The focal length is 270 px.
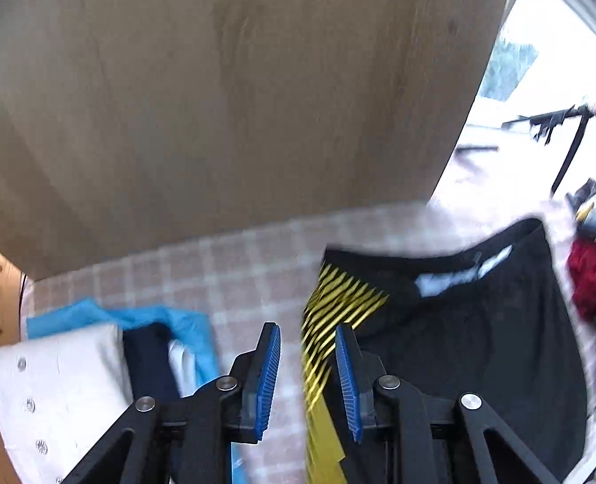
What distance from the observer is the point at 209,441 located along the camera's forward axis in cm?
5.1

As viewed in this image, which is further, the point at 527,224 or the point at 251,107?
the point at 527,224

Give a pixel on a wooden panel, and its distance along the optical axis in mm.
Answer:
[224,91], 143 mm

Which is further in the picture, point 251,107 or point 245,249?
point 245,249

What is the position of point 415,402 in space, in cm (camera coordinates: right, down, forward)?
(3.2, 4.4, 6.0)

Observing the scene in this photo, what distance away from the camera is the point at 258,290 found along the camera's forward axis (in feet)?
0.797

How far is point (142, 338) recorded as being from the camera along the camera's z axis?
175 mm

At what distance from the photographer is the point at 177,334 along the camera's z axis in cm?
20.2

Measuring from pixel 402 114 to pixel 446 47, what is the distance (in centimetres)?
7.1

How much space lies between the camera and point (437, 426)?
0.054 meters

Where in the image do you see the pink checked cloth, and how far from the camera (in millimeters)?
(224, 269), 252 millimeters

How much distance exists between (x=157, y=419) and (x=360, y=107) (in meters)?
0.216

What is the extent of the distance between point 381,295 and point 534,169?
332 mm

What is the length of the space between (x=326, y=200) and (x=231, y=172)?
96mm

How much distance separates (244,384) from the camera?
0.076 m

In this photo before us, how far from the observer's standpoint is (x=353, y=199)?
26.3 centimetres

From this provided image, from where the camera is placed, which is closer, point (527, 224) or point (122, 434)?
point (122, 434)

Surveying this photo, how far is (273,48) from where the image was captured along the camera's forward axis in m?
0.127

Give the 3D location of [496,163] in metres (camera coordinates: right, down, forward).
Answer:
(0.271, -0.114, 0.290)
